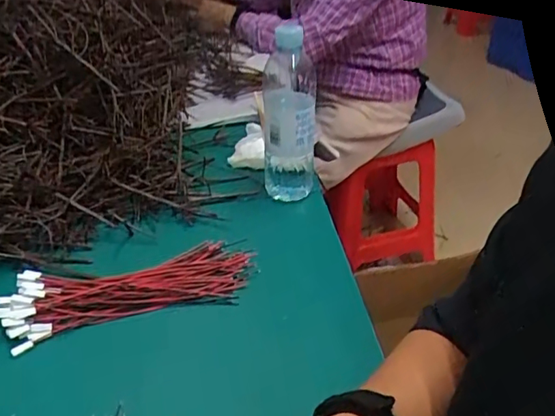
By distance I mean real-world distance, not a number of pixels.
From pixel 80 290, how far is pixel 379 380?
333 millimetres

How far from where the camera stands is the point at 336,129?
1.388m

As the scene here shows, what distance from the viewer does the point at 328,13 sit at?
1.282m

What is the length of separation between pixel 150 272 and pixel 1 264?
0.170m

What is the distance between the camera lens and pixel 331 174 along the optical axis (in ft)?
4.563

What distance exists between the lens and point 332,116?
1.389m

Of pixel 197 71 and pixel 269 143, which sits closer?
pixel 269 143

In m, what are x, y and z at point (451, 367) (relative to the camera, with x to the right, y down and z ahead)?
(0.119, 0.110, 0.373)

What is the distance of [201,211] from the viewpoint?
2.352 feet

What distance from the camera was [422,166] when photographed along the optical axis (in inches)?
63.86

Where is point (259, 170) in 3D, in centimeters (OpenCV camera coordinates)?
(-2.7, -5.6, 80.7)

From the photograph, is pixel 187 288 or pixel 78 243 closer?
pixel 187 288

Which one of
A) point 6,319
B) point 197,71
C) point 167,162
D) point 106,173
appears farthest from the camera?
point 197,71

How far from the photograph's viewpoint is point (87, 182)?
27.07 inches

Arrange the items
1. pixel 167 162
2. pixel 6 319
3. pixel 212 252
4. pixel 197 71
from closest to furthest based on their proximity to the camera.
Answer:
1. pixel 6 319
2. pixel 212 252
3. pixel 167 162
4. pixel 197 71

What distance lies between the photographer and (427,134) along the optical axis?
158.1 centimetres

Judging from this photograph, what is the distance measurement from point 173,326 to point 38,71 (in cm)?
36.4

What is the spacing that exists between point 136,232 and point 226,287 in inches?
6.37

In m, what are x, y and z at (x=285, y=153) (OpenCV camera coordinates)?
(0.010, -0.070, 0.697)

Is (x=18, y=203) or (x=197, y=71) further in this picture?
(x=197, y=71)

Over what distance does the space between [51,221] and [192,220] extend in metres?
0.170

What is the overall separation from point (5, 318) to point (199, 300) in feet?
0.627

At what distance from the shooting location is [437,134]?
5.390 feet
